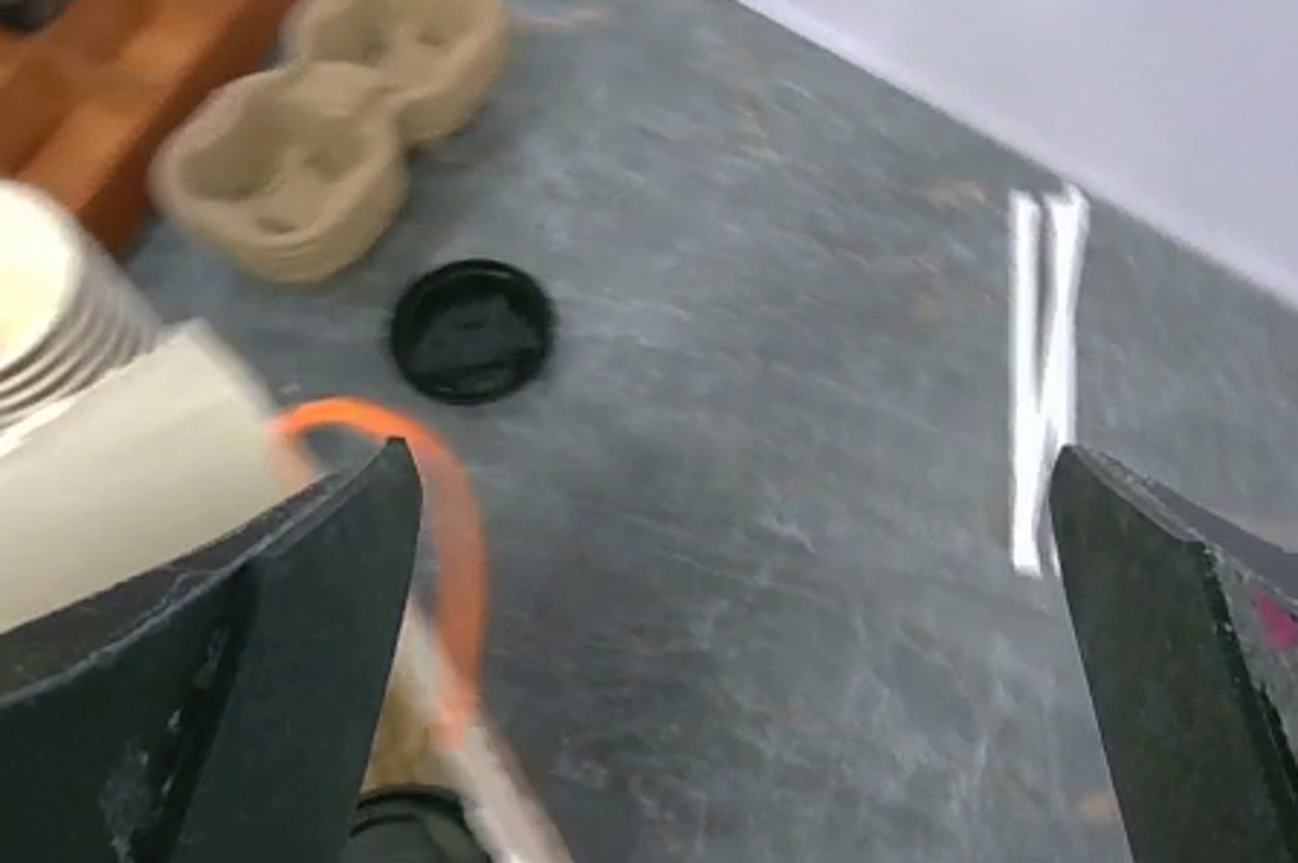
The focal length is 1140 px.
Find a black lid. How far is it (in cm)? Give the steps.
Position in the image: (473, 325)
Edge pixels: (389, 333), (551, 333)
Apparent size = 551 − 389 = 162 px
Actual size ≈ 8.7 cm
Distance = focal length × actual size ÷ apparent size = 1140 × 8.7 ÷ 162 = 61.2 cm
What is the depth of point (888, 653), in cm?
57.2
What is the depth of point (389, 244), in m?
0.659
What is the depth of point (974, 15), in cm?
69.1
